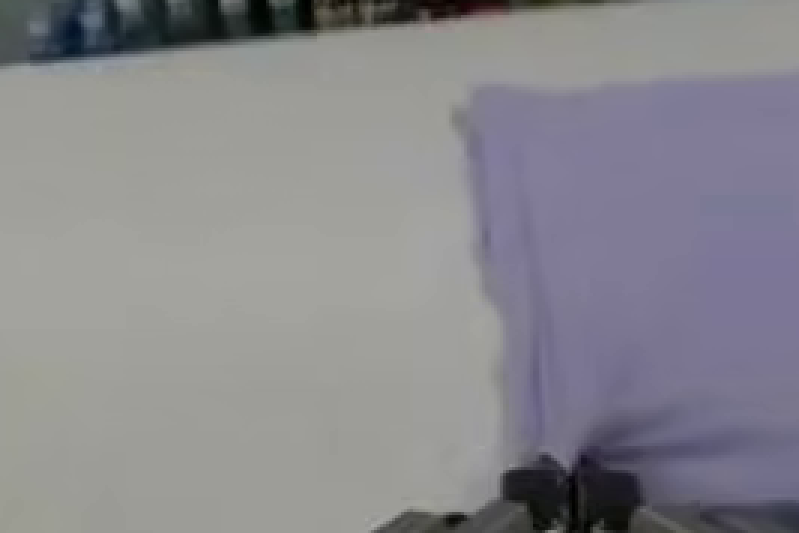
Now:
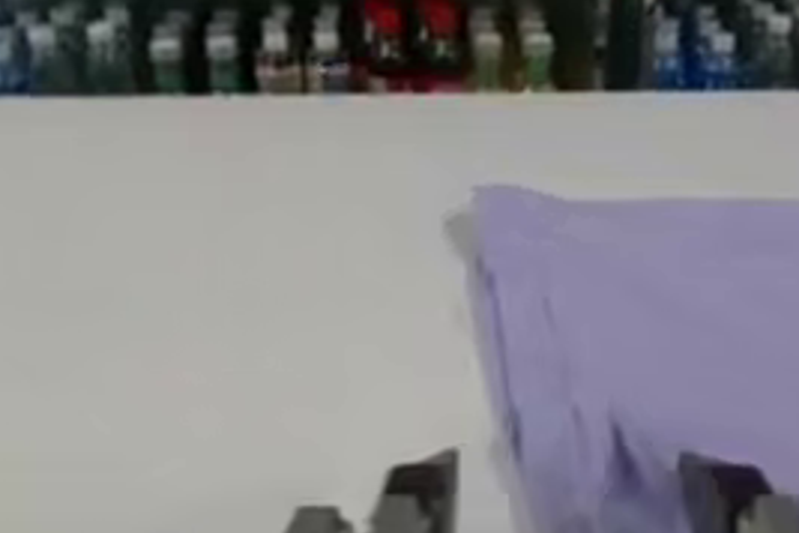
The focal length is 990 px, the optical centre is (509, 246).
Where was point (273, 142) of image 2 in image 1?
[325, 69]
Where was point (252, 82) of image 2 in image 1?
[311, 23]
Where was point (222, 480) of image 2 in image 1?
[306, 282]
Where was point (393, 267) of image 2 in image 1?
[414, 149]
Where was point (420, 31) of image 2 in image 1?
out of view
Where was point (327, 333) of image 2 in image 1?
[369, 194]
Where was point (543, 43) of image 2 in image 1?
out of view
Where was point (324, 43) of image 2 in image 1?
out of view
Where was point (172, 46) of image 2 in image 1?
out of view
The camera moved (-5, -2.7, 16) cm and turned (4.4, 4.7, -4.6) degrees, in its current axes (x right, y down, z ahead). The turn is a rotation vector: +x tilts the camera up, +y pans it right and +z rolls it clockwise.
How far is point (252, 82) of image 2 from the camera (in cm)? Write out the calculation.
Same point in image 1: (311, 23)
Lens distortion: small
Corrected for the turn = (311, 23) rotated by (-4.4, -4.7, 4.6) degrees = (244, 80)
Shift in x = 244 - 252 = -8 px, too small to triangulate
Estimated depth ~ 137.0 cm
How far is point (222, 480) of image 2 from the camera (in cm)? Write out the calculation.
Same point in image 1: (306, 282)
Lens distortion: small
Corrected for the turn = (306, 282) rotated by (-4.4, -4.7, 4.6) degrees = (213, 340)
Shift in y = 340 - 480 = -140 px
Pixels from centre = 340 - 246 = 94 px
Depth = (focal length * move down - pixels from centre * move ahead) / shift = (990 * (-2.7) - 94 * 16) / (-140) = (-2673 - 1504) / (-140) = -4177 / (-140) = 29.8 cm
